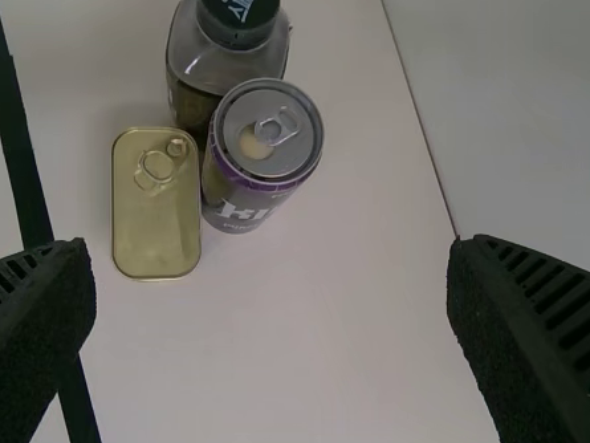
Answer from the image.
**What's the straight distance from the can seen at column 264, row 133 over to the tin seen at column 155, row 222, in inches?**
4.7 inches

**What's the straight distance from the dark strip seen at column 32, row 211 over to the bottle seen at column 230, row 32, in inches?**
8.3 inches

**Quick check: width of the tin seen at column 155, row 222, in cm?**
5.5 centimetres

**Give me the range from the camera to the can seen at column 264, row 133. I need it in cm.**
25.5 centimetres

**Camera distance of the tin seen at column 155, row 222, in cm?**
33.6 centimetres

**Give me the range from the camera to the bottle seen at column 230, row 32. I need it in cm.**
24.7 centimetres

